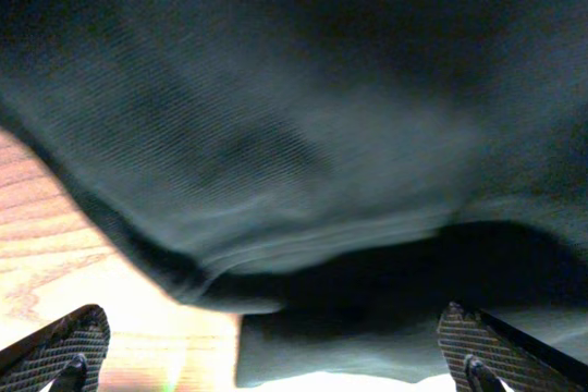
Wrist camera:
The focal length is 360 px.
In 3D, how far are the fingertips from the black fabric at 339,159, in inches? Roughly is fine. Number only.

2

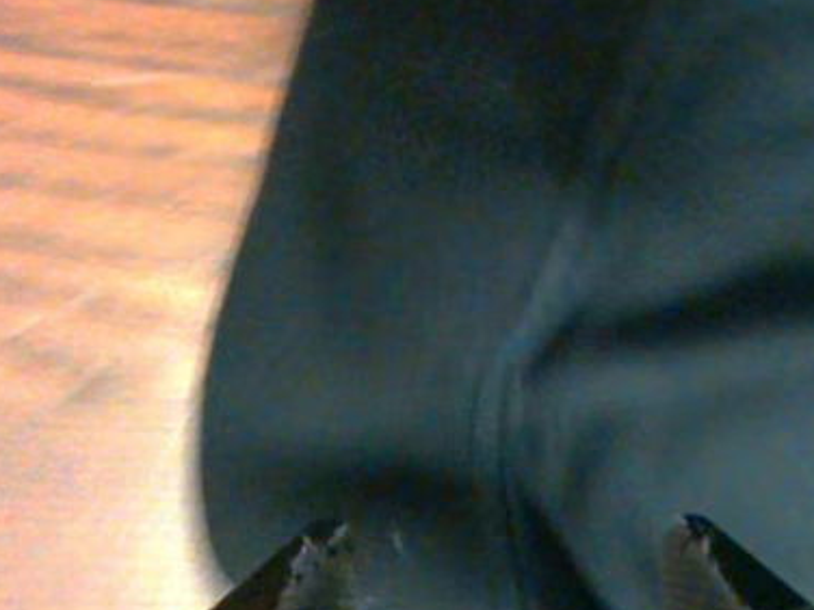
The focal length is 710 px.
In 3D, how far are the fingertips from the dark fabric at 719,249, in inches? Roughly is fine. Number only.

4

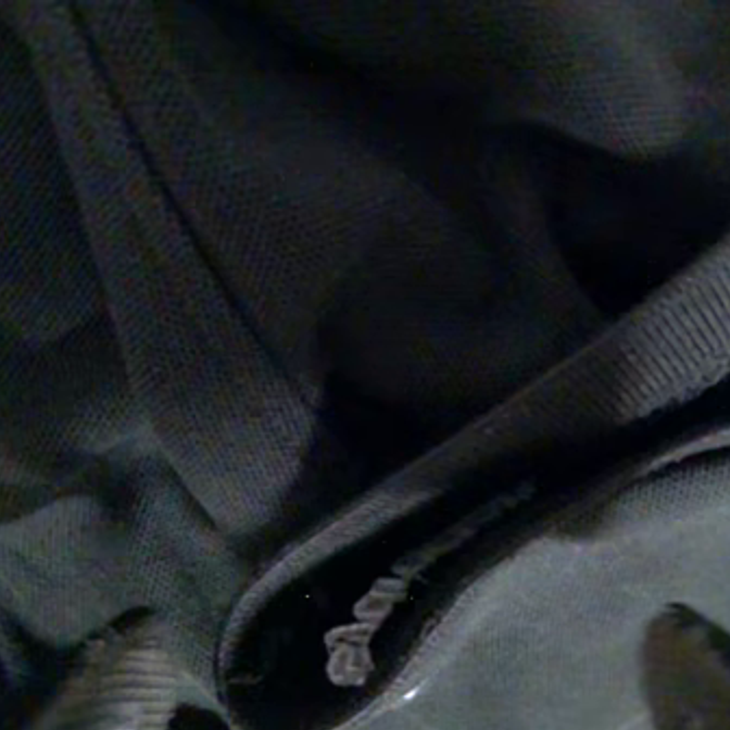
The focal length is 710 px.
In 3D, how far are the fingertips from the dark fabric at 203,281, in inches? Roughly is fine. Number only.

2

